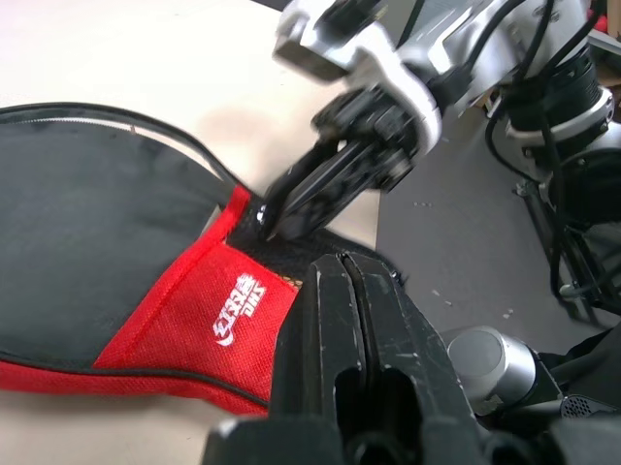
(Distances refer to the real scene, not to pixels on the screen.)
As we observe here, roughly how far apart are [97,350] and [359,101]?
17.2 cm

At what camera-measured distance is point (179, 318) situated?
0.591 ft

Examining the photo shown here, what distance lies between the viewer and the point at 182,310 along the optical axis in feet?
0.601

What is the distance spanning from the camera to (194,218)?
22.7cm

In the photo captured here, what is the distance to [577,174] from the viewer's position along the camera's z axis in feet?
0.906

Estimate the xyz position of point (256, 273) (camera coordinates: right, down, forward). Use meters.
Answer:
(-0.029, 0.021, 0.204)

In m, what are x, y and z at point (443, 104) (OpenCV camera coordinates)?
(0.079, -0.077, 0.225)

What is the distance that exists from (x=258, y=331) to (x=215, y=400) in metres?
0.035

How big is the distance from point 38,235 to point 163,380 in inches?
3.92

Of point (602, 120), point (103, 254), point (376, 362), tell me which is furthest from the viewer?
point (602, 120)

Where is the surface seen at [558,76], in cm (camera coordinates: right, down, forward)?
(16.3, -10.4, 24.8)

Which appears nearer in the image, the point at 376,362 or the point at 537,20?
the point at 376,362

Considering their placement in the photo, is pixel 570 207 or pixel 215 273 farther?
pixel 570 207

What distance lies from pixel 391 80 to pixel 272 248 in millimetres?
112

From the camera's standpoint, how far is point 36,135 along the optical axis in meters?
0.230

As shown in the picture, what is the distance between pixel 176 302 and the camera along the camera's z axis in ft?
0.606

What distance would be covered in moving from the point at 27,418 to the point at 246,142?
22.7 centimetres

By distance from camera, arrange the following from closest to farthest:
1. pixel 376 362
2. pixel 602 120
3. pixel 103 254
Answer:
1. pixel 376 362
2. pixel 103 254
3. pixel 602 120

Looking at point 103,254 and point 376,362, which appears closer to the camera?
point 376,362

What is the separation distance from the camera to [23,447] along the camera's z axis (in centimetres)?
14.2

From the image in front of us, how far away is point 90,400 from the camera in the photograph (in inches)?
6.22

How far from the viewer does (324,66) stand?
0.698 ft

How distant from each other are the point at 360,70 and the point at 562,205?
7.85 inches
